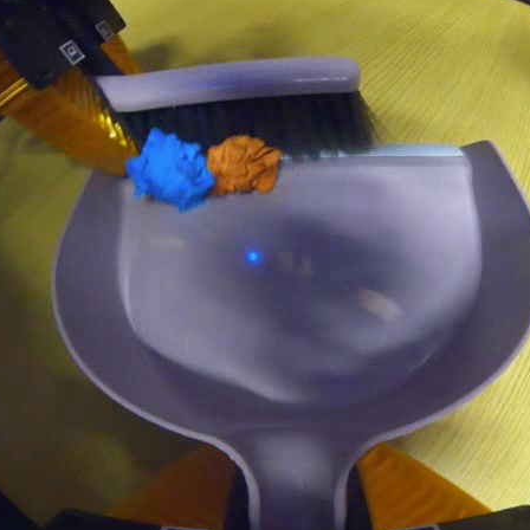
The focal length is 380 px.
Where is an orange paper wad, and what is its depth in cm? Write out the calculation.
Location: (243, 165)
Edge pixels: (207, 167), (280, 161)
Size in the image = sqrt((280 - 207)^2 + (167 - 161)^2) = 73 px
Real size: about 3.4 cm
Distance from the camera = focal length * real size / size in the image = 380 * 3.4 / 73 = 17.7 cm
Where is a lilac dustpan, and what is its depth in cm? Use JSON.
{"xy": [304, 297], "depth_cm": 16.0}
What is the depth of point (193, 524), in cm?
7.2
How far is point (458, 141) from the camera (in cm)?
17.3
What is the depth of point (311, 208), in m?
0.172
